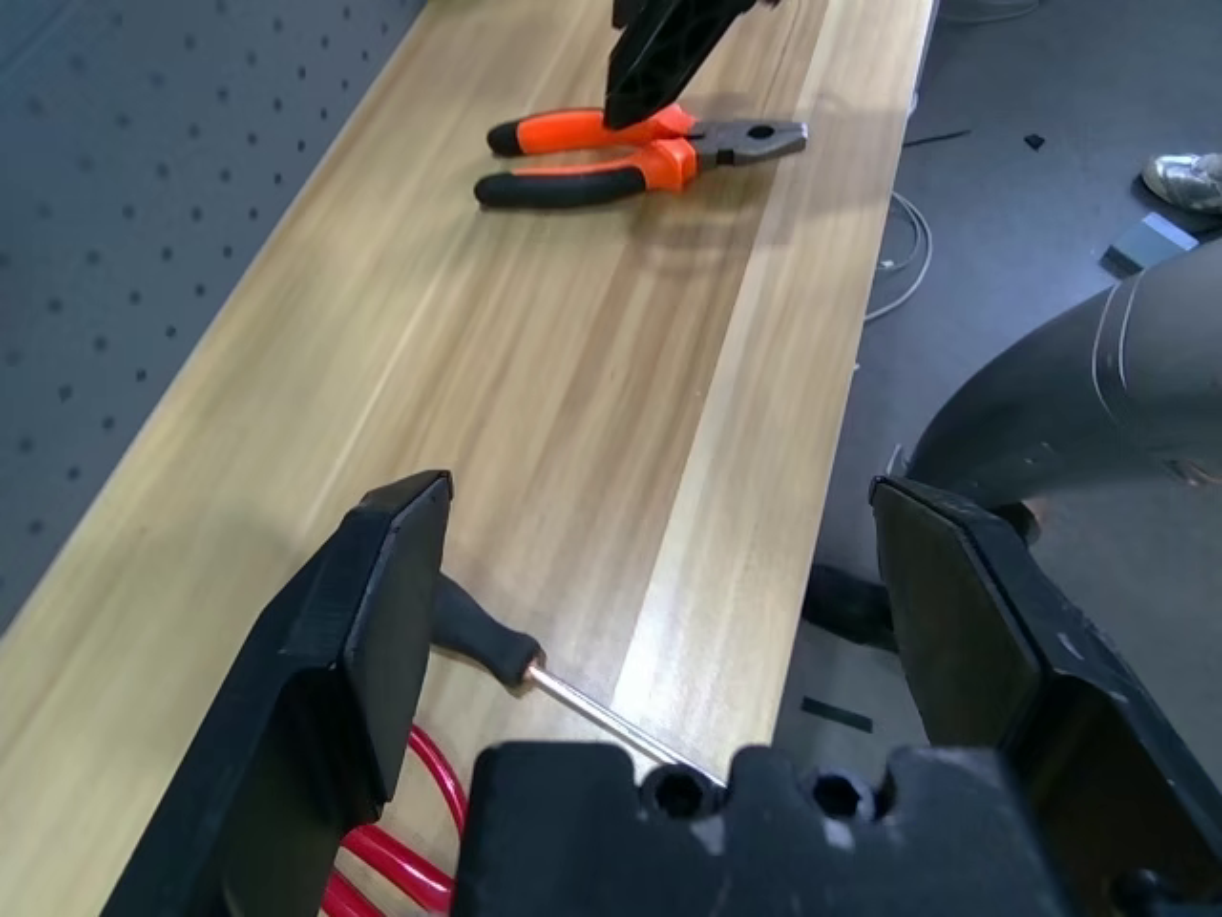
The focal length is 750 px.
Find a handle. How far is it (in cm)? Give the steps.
Pixel: (569, 128)
Edge pixels: (487, 138), (692, 118)
Apparent span = √((692 − 487)² + (138 − 118)²) = 206 px
Physical span ≈ 10.1 cm
Distance = focal length × physical span ÷ apparent span = 750 × 10.1 ÷ 206 = 36.8 cm
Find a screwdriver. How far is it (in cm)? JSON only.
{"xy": [468, 631], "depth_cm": 25.8}
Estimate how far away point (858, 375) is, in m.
0.96
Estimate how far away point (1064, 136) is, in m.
1.12
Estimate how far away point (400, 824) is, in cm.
24.2
